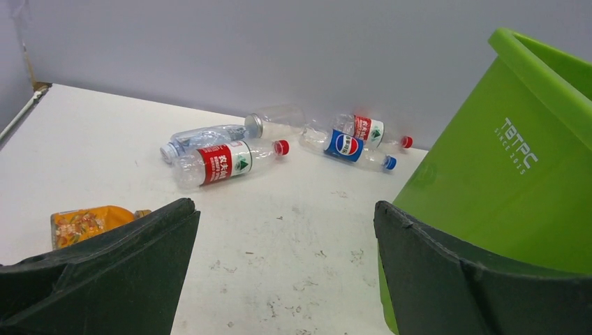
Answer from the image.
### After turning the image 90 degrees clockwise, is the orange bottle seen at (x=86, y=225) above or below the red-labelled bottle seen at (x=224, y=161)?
Above

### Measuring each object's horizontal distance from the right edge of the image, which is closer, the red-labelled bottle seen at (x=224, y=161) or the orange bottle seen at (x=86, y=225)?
The red-labelled bottle

